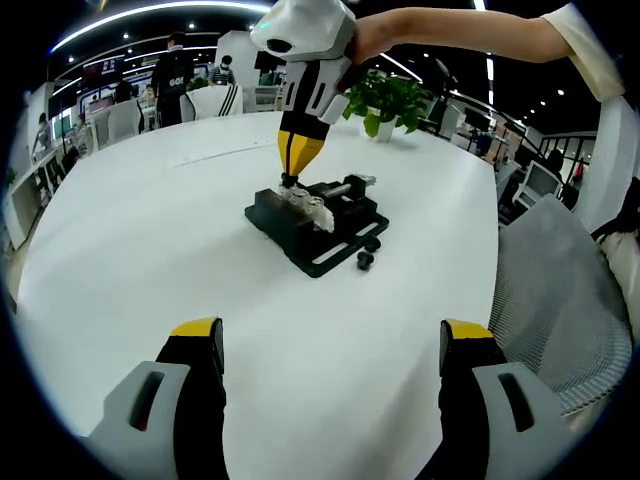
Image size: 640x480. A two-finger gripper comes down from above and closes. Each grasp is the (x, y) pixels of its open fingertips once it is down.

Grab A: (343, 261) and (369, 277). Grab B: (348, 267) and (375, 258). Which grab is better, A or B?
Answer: B

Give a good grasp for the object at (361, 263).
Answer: [[342, 253], [384, 271]]

